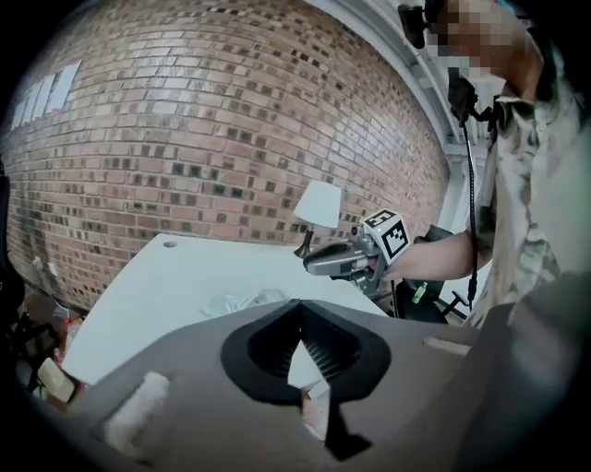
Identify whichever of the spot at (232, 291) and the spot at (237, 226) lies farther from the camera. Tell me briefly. the spot at (237, 226)
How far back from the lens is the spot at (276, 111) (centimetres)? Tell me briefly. It's about 48.2 cm away.
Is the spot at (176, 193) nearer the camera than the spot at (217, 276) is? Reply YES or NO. NO.
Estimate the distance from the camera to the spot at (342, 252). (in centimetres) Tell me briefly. About 27.4 cm from the camera.
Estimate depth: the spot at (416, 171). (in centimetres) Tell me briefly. Estimated at 103.7 cm.
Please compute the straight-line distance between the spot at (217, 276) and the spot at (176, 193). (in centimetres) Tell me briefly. Around 38.5 cm.
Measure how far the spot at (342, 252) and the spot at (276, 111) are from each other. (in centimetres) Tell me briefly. Best guess: 62.9 cm.
